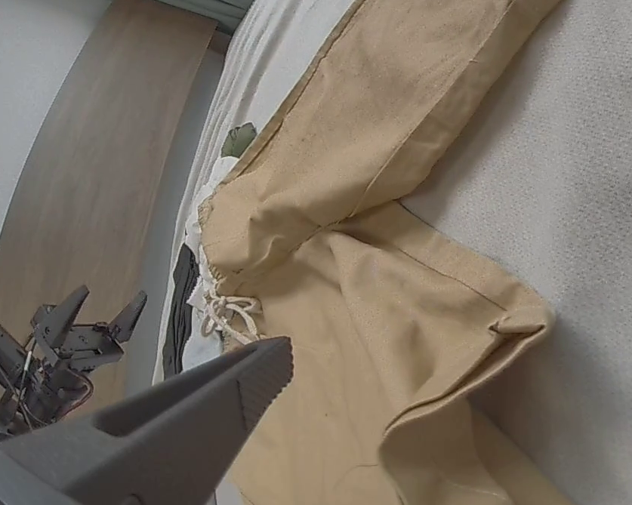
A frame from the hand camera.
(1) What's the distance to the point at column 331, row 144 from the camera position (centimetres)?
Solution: approx. 30.6 cm
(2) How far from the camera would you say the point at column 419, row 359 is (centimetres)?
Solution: approx. 15.9 cm
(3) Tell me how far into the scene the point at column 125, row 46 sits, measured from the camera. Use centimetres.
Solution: approx. 122.7 cm
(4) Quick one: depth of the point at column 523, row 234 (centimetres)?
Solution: approx. 13.7 cm
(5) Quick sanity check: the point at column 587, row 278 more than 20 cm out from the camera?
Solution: no
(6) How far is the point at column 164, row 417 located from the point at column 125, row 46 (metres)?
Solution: approx. 1.481 m
